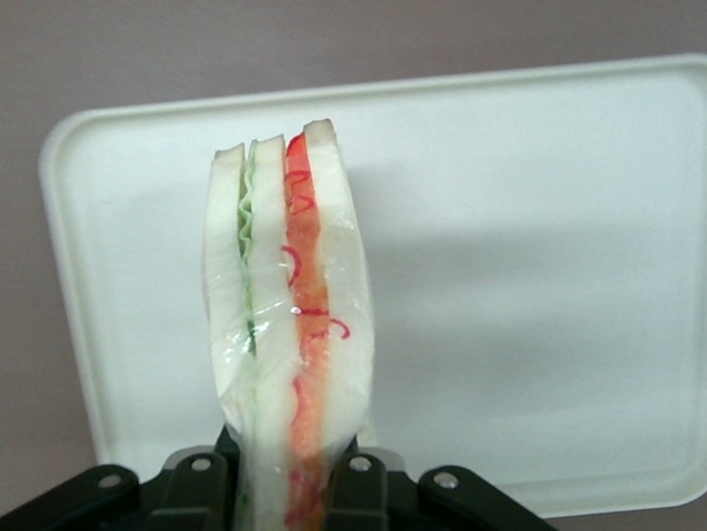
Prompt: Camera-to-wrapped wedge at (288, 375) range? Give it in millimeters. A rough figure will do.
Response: roughly 139mm

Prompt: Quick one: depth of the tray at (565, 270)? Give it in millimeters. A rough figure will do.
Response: roughly 297mm

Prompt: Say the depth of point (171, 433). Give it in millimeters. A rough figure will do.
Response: roughly 306mm

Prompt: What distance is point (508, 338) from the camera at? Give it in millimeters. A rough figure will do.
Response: roughly 304mm

